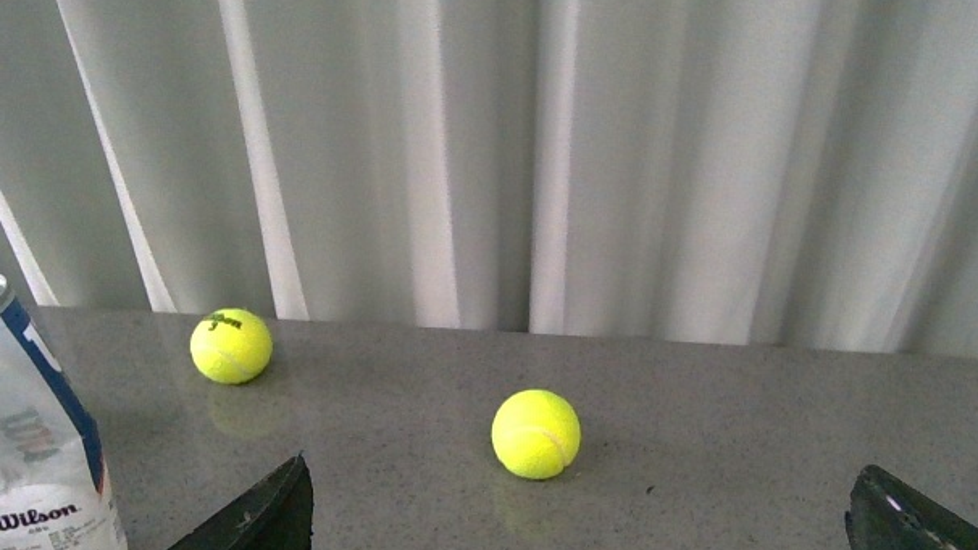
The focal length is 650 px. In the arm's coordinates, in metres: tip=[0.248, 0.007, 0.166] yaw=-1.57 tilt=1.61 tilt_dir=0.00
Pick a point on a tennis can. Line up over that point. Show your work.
Tennis can: at (49, 491)
Where the gripper would land: below the picture
Gap right in the picture ≈ -0.247 m
Gap up in the picture ≈ 0.168 m
Picture right, in the arm's axes = (cos(yaw), sin(yaw)) = (cos(-1.57), sin(-1.57)) = (0.001, -1.000)
Picture up, in the arm's axes = (-sin(yaw), cos(yaw)) = (1.000, 0.001)
Move = gap right × picture right + gap up × picture up = -0.247 × (0.001, -1.000) + 0.168 × (1.000, 0.001) = (0.168, 0.247) m
Target = tip + move = (0.248, 0.007) + (0.168, 0.247) = (0.416, 0.254) m
Distance to move = √(0.168² + 0.247²) = 0.299 m
Lined up to begin with (within 0.02 m)? 0.299 ≥ 0.02, so no
